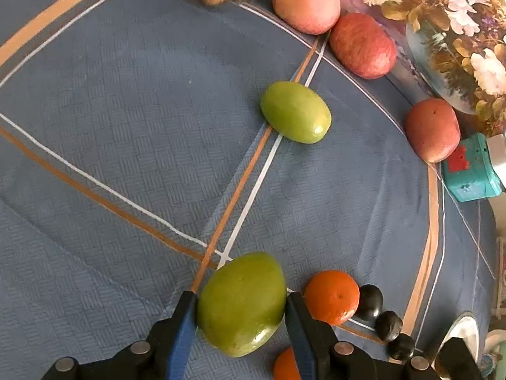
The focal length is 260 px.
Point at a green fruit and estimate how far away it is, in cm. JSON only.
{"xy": [242, 303], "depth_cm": 9.9}
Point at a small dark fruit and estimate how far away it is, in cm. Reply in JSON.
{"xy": [370, 306], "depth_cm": 16.8}
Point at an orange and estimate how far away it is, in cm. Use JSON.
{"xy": [332, 293], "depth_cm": 14.6}
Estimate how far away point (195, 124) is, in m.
0.15
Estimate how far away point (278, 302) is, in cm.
10.6
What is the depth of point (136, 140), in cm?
13.9
